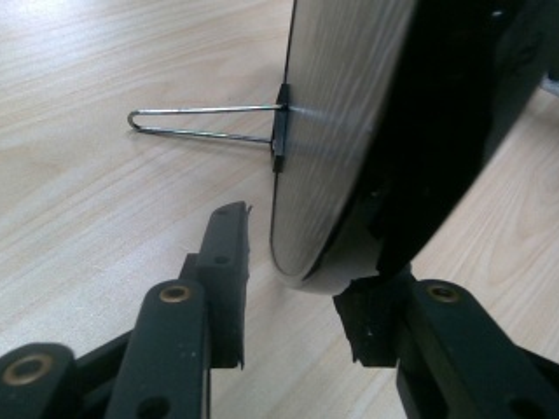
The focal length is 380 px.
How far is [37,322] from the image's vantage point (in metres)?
0.13

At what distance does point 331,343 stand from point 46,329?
109mm

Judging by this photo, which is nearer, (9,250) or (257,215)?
(9,250)

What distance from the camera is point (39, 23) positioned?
0.19 m

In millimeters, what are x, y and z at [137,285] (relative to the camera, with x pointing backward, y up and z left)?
(-145, -30, 56)

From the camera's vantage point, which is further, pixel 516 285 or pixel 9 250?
pixel 516 285

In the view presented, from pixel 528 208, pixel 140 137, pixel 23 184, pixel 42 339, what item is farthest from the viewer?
pixel 528 208

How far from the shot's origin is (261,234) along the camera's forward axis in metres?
0.17

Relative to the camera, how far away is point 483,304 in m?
0.19

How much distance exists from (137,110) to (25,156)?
5.4 centimetres

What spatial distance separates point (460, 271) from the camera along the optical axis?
0.20 metres

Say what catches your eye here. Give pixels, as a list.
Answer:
- thin wire stand [203, 123]

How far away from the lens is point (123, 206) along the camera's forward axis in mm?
158

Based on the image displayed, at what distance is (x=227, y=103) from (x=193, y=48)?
1.74 inches

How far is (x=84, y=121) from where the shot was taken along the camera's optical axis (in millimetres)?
171

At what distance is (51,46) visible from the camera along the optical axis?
0.608 feet

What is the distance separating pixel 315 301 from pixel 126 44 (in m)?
0.17

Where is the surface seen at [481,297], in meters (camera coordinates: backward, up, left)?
(-0.195, -0.044, -0.100)
